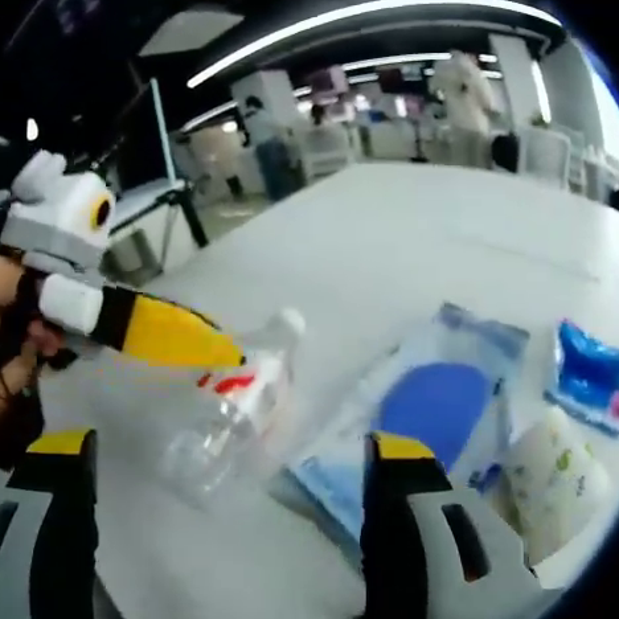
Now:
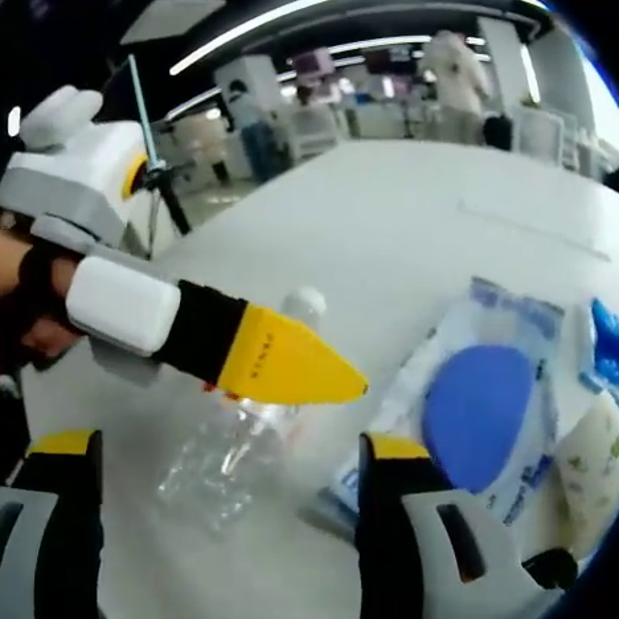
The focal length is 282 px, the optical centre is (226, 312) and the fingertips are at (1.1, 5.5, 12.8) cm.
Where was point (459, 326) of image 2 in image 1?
[422, 345]
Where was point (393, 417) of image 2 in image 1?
[350, 418]
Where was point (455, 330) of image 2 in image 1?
[417, 348]
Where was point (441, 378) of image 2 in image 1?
[398, 390]
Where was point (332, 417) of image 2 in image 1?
[300, 415]
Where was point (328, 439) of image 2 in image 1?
[296, 433]
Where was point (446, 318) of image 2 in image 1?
[408, 338]
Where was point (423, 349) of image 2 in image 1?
[383, 364]
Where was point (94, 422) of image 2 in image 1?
[96, 420]
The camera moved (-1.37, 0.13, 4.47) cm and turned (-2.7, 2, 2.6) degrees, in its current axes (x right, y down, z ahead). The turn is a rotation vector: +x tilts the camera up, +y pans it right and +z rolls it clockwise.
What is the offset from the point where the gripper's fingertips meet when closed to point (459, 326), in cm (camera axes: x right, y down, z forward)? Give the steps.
Match in image 1: (422, 345)
Lens distortion: too large to triangulate
Depth by eye: about 15.4 cm
Right of the camera: about 17.2 cm
Down from the camera: about 1.0 cm
Offset = (right, down, depth) - fingertips = (17.2, 1.0, 15.4) - (1.1, 5.5, 12.8) = (16.1, -4.5, 2.6) cm
Between the fingers? no
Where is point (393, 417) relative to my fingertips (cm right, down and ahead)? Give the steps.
Match in image 1: (350, 418)
Lens distortion: too large to triangulate
Depth by eye: about 13.5 cm
Right of the camera: about 9.7 cm
Down from the camera: about 6.1 cm
Offset = (right, down, depth) - fingertips = (9.7, 6.1, 13.5) - (1.1, 5.5, 12.8) = (8.6, 0.6, 0.7) cm
Between the fingers? no
